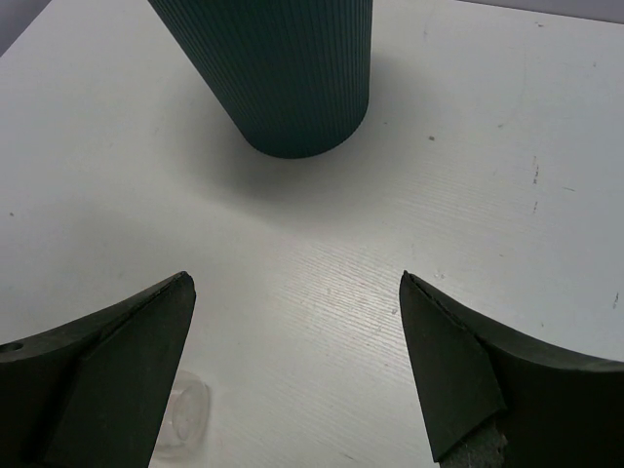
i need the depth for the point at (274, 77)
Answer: 31.0 centimetres.
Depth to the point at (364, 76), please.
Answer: 38.8 centimetres.
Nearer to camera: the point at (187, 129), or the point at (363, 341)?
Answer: The point at (363, 341).
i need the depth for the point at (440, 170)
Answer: 40.2 centimetres.
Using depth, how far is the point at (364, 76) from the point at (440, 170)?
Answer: 12.5 centimetres.
